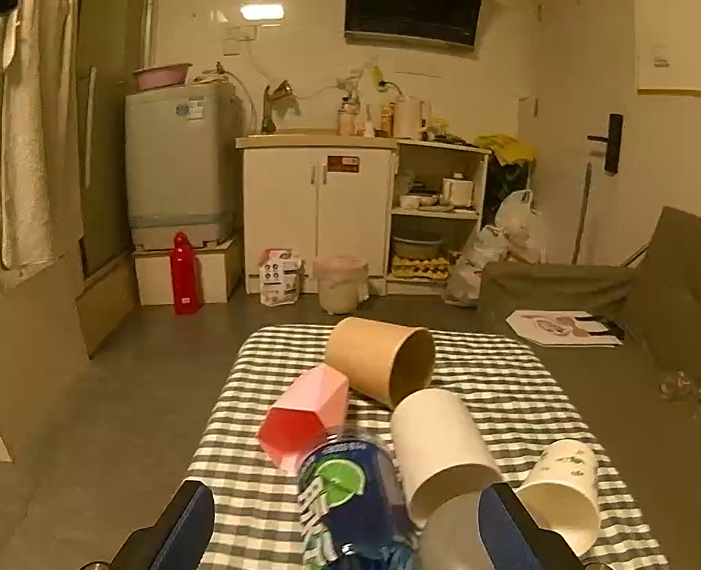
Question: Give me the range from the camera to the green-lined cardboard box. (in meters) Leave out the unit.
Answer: Not in view

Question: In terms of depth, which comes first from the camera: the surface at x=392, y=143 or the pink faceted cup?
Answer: pink faceted cup

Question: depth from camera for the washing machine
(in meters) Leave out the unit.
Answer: 1.84

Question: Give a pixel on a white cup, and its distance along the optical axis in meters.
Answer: x=441, y=449, 0.27 meters

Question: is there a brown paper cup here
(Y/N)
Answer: Y

